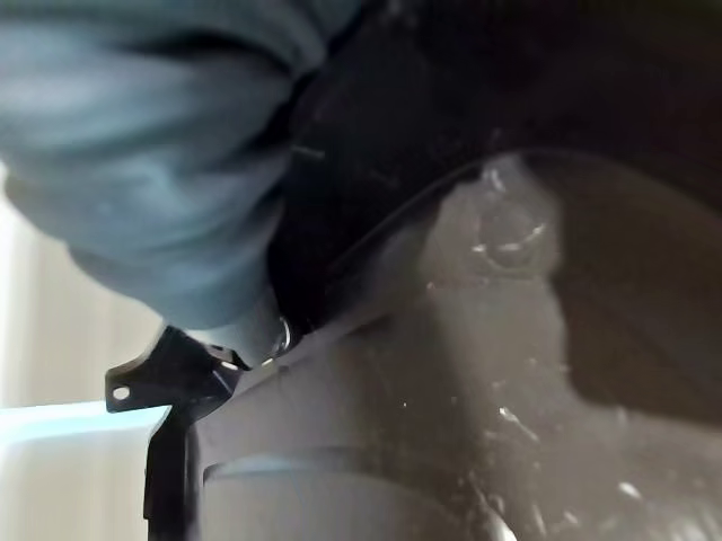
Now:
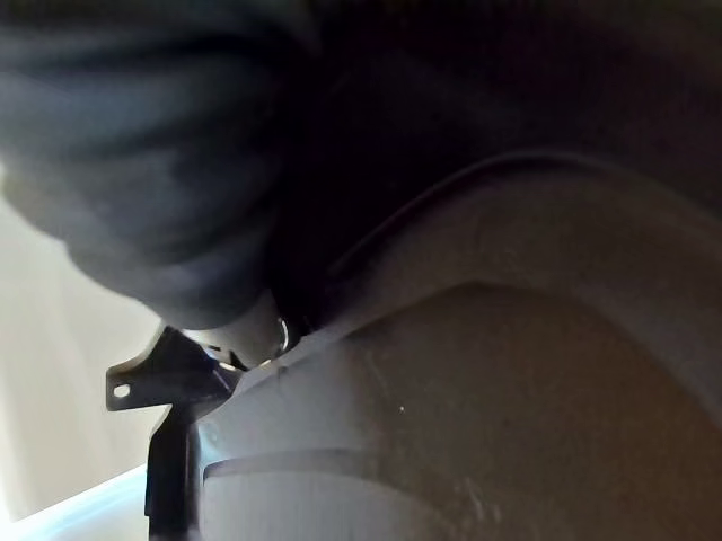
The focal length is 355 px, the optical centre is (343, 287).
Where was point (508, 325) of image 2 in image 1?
moved
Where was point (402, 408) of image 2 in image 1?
moved
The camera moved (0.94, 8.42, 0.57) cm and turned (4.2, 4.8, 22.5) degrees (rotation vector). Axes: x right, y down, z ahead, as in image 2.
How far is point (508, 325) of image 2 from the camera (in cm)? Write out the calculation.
Same point in image 1: it moved, so can't triangulate
Depth ≈ 8.9 cm
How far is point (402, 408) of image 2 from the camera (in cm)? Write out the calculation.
Same point in image 1: it moved, so can't triangulate
Depth ≈ 9.9 cm
